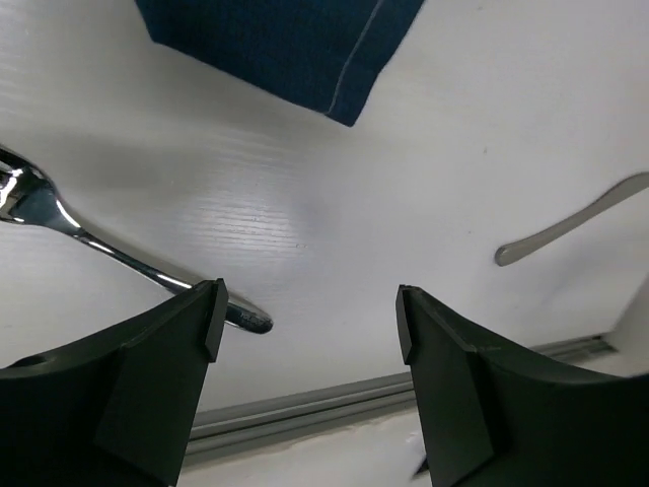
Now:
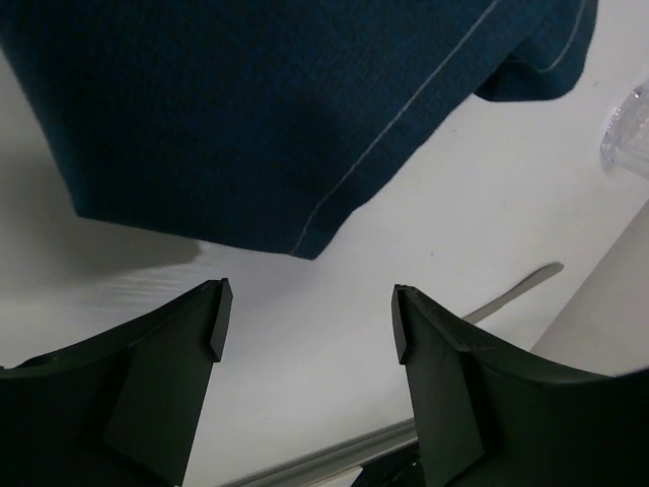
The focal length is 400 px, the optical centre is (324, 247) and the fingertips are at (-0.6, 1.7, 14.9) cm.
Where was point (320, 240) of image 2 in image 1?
[355, 102]
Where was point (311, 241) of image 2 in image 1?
[345, 103]
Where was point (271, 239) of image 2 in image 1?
[307, 92]
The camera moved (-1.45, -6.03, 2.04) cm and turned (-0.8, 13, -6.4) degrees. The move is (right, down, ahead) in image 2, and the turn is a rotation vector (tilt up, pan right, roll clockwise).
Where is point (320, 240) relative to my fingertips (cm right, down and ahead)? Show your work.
In image 1: (355, 102)
Lens distortion: small
With the camera's turn undone = (355, 102) rotated by (0.8, -13, 6.4) degrees = (280, 94)
Parallax in y = 94 - 240 = -146 px
Pixels from centre = 94 - 247 = -153 px
Depth = (focal length * move down - pixels from centre * move ahead) / parallax = (400 * (-6.03) - (-153) * 2.04) / (-146) = (-2412 - (-312.12)) / (-146) = -2099.88 / (-146) = 14.4 cm
Right of the camera = (x - centre x) * depth / focal length = (320 - 324) * 14.4 / 400 = -0.1 cm
Down from the camera = (y - centre y) * depth / focal length = (240 - 247) * 14.4 / 400 = -0.3 cm
From the fingertips = (right, down, depth) - fingertips = (-0.1, -0.3, 14.4) - (-0.6, 1.7, 14.9) = (0.5, -2.0, -0.5) cm
Between the fingers? maybe
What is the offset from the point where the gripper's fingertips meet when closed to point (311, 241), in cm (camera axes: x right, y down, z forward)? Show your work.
In image 1: (345, 103)
Lens distortion: small
With the camera's turn undone = (345, 103) rotated by (0.8, -13, 6.4) degrees = (270, 93)
Parallax in y = 93 - 241 = -148 px
Pixels from centre = 93 - 247 = -154 px
Depth = (focal length * move down - pixels from centre * move ahead) / parallax = (400 * (-6.03) - (-154) * 2.04) / (-148) = (-2412 - (-314.16)) / (-148) = -2097.84 / (-148) = 14.2 cm
Right of the camera = (x - centre x) * depth / focal length = (311 - 324) * 14.2 / 400 = -0.5 cm
Down from the camera = (y - centre y) * depth / focal length = (241 - 247) * 14.2 / 400 = -0.2 cm
From the fingertips = (right, down, depth) - fingertips = (-0.5, -0.2, 14.2) - (-0.6, 1.7, 14.9) = (0.1, -1.9, -0.7) cm
Between the fingers? maybe
